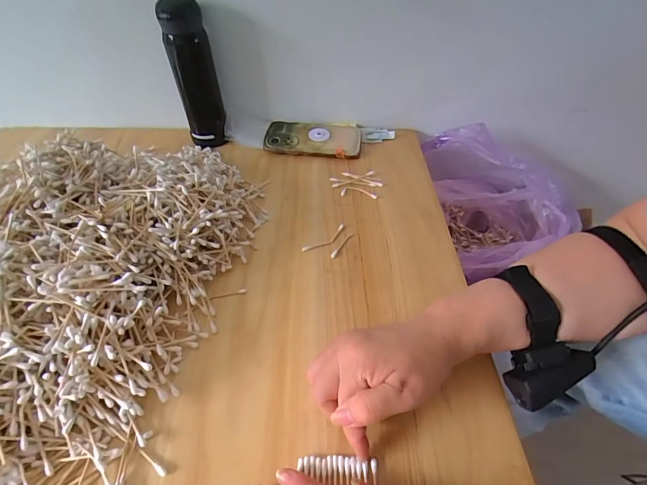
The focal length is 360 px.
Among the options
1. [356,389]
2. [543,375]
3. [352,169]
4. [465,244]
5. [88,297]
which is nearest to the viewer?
[356,389]

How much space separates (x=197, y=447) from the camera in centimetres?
29.5

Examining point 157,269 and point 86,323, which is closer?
point 86,323

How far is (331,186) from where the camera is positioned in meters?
0.550

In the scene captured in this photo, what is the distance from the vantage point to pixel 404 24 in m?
0.424

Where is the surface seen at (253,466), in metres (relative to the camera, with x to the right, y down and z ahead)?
(-0.057, 0.182, 0.289)

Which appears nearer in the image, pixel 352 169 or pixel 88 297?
pixel 88 297

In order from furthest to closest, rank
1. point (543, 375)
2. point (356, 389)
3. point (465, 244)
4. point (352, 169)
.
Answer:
1. point (465, 244)
2. point (352, 169)
3. point (543, 375)
4. point (356, 389)

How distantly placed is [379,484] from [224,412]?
0.462 feet

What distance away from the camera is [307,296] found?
1.323 feet

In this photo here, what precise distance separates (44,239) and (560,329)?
490mm

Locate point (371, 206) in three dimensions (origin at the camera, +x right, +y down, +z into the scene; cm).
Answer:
(6.8, -5.1, 51.2)

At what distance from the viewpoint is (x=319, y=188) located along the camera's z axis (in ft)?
1.800

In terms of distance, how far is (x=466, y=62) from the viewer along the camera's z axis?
0.556 metres

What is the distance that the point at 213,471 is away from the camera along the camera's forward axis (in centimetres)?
28.5

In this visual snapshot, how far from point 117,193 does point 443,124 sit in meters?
0.588

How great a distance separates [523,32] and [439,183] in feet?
0.838

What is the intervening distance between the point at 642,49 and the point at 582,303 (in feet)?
1.845

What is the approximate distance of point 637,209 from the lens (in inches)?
12.78

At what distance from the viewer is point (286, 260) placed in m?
0.440

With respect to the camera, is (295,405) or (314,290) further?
(314,290)

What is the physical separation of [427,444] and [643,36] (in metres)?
0.711

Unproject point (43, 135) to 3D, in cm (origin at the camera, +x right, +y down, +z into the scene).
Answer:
(-49.9, -19.1, 63.5)
